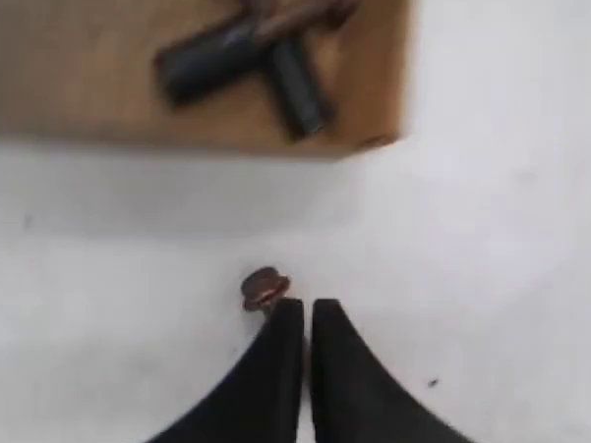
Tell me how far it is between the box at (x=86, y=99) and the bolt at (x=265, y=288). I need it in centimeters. 9.8 cm or so.
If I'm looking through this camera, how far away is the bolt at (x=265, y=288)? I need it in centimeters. The camera is 19.4 cm from the bolt at (x=265, y=288).
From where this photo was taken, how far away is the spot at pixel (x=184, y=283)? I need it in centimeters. Around 19.7 cm.
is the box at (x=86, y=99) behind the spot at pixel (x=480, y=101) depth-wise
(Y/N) N.
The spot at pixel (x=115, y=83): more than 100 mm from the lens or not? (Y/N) Y.
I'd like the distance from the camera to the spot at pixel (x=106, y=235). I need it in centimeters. I'd estimate 18.6 cm.
